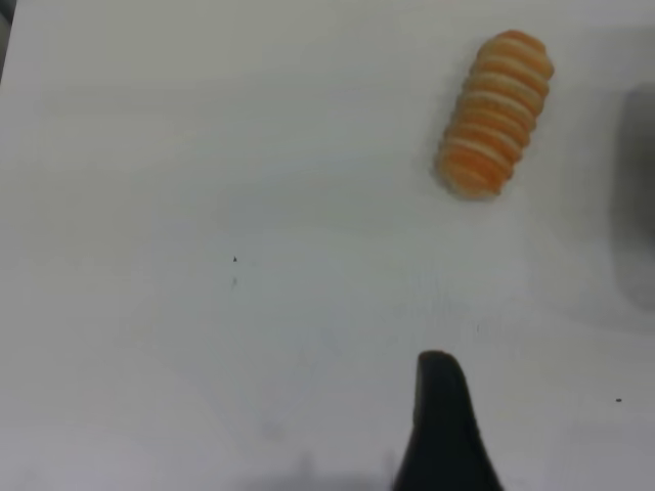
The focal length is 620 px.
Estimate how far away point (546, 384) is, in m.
0.45
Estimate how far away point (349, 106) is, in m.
0.53
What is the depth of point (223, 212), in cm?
50.6
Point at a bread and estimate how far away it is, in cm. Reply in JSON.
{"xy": [506, 87], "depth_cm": 48.7}
